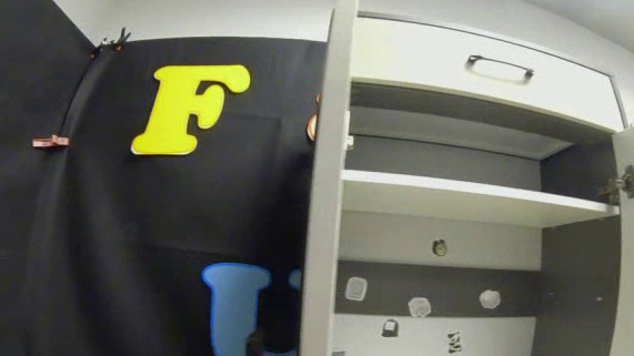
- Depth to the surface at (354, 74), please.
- It's roughly 496 millimetres from the lens.
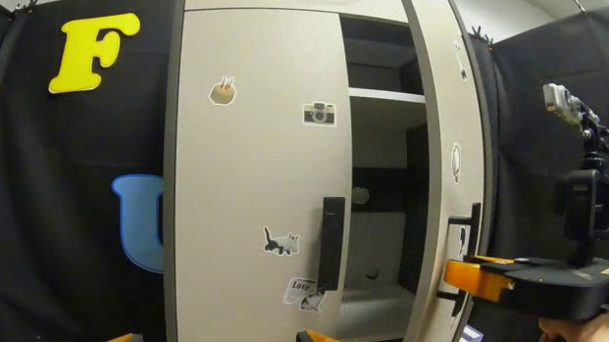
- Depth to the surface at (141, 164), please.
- It's roughly 758 millimetres from the lens.
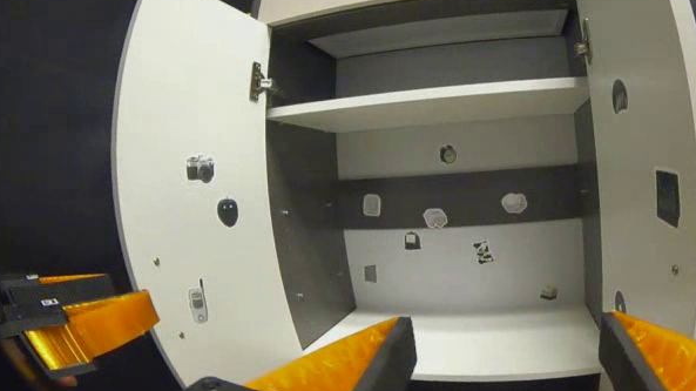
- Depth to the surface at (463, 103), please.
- It's roughly 502 millimetres from the lens.
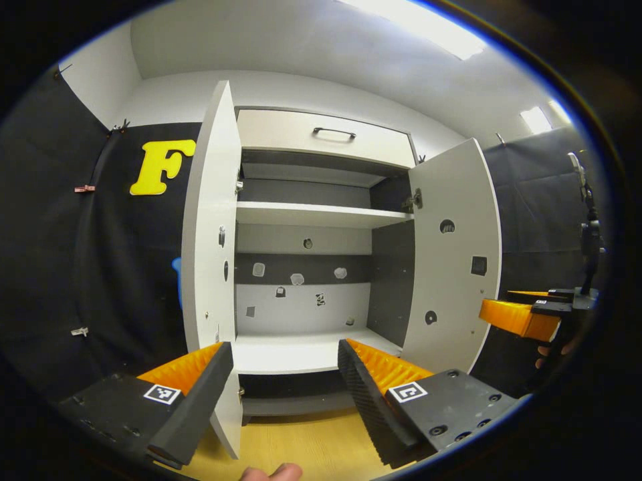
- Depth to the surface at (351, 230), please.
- It's roughly 812 millimetres from the lens.
